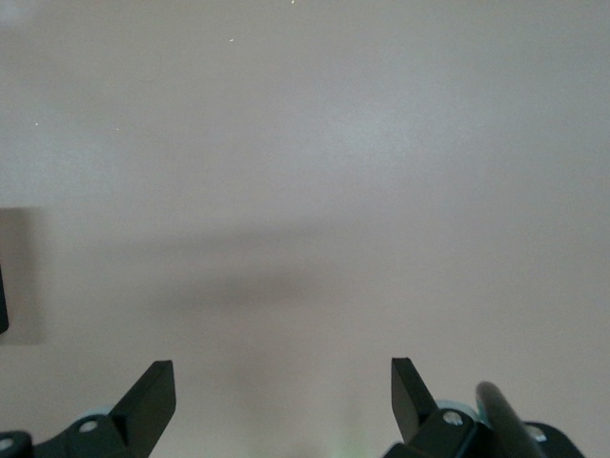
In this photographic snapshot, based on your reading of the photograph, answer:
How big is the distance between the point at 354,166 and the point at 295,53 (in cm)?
20.3

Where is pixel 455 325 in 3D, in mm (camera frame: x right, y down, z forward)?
(260, 168, 646)

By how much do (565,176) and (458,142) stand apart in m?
0.185

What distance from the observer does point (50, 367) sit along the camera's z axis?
68.9 cm

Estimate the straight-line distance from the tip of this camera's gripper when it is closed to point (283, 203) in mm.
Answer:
475

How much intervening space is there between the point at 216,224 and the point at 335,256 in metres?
0.212

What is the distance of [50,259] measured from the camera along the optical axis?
2.155 ft

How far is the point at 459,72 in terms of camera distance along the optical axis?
584 millimetres

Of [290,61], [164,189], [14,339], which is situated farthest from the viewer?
[14,339]

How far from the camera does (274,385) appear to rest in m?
0.676

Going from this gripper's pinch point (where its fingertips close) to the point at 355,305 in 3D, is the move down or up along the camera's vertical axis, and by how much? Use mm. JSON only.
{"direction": "down", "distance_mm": 72}

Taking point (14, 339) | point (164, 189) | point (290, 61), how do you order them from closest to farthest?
1. point (290, 61)
2. point (164, 189)
3. point (14, 339)

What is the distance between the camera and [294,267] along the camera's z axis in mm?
642

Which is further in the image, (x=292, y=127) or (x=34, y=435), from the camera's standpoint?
(x=34, y=435)

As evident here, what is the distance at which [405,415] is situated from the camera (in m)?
0.129

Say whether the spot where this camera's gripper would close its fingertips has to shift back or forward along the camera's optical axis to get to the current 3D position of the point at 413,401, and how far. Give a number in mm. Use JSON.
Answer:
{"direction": "back", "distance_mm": 48}

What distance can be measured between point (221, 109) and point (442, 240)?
0.431m

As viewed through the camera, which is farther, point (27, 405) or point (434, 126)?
point (27, 405)

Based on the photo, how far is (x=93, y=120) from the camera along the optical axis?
2.027ft

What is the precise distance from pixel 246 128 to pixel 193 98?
99mm

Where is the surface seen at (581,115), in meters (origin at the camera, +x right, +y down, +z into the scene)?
(0.440, -0.183, 0.585)

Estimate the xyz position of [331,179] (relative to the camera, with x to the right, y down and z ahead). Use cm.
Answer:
(4.0, -8.5, 61.8)

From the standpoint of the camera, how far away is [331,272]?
64.1 cm

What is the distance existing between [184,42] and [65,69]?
8.13 inches

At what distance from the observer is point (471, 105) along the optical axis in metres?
0.591

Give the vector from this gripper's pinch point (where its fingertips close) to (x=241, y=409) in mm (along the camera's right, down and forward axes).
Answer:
(-112, 275, 522)

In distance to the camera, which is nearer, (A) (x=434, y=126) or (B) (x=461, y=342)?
(A) (x=434, y=126)
